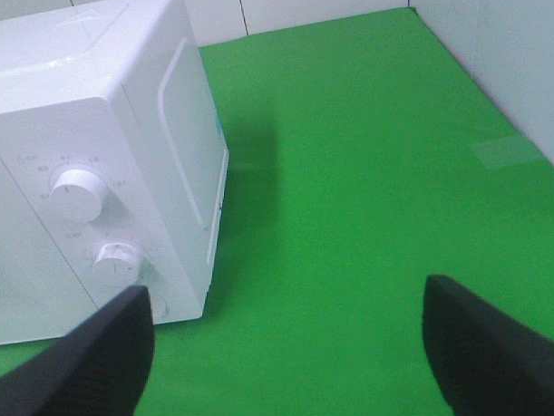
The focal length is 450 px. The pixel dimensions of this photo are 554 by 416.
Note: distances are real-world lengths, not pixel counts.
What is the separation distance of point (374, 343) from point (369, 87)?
1.635 ft

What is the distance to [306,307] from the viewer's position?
0.438 metres

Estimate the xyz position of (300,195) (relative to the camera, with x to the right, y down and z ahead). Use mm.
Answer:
(30, -16, 573)

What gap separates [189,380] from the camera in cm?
39.6

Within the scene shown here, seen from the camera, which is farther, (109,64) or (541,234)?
(541,234)

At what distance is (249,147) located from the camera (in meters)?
0.679

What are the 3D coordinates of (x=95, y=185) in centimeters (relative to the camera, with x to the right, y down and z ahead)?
(-13.0, -1.6, 32.9)

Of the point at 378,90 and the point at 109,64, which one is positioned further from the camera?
the point at 378,90

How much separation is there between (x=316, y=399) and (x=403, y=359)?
80 mm

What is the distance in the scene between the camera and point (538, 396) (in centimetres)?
7.4

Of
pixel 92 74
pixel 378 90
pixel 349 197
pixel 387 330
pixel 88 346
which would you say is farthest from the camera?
pixel 378 90

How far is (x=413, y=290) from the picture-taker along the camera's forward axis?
438 millimetres

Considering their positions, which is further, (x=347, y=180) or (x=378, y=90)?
(x=378, y=90)

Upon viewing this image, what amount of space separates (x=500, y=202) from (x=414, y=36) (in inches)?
20.57

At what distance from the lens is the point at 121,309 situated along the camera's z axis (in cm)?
9.8

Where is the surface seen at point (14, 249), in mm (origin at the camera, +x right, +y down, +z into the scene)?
(-214, 34, 376)

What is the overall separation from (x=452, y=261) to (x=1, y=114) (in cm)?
40.8

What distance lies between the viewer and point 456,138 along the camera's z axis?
0.620m

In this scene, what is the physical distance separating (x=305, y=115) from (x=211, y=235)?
32.3 cm

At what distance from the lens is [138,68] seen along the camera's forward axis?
1.134 ft

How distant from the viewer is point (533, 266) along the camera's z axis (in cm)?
44.1

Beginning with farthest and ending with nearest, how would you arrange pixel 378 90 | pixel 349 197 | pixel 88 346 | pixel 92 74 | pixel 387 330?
pixel 378 90, pixel 349 197, pixel 387 330, pixel 92 74, pixel 88 346

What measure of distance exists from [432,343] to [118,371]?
0.075 meters
